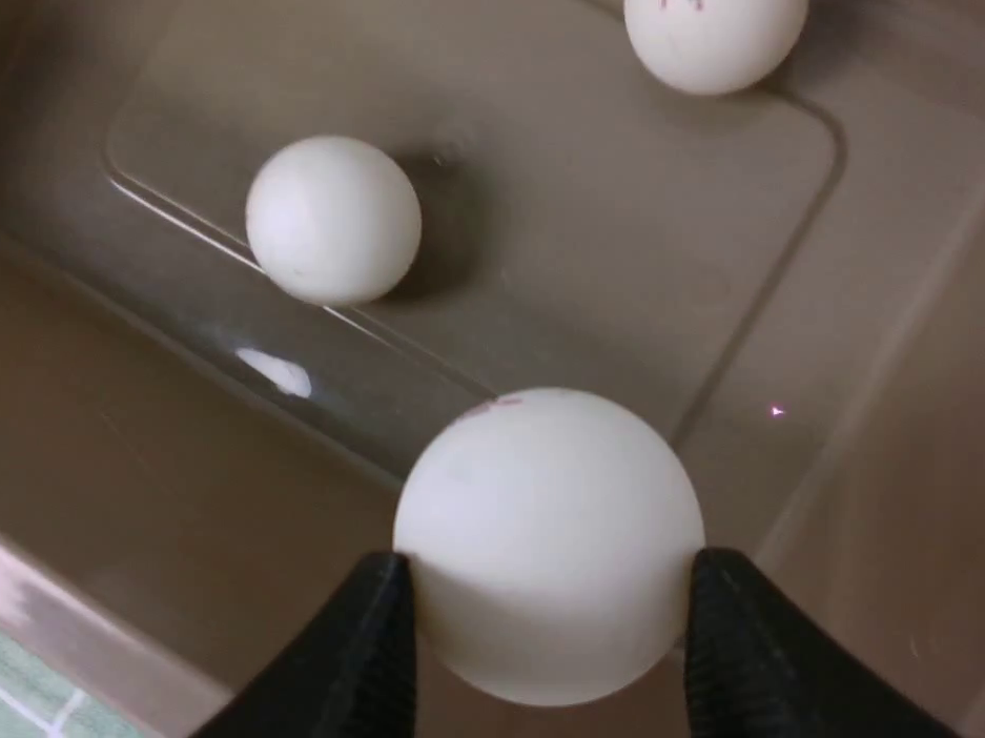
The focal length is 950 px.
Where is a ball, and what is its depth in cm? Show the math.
Pixel: (546, 518)
Edges: (509, 395), (596, 698)
Apparent size = √((596 − 509)² + (698 − 395)²) = 315 px
Actual size ≈ 3.8 cm
Distance from the camera = focal length × actual size / apparent size = 950 × 3.8 / 315 = 11.5 cm
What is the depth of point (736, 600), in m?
0.10
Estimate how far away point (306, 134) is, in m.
0.26
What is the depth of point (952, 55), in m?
0.23
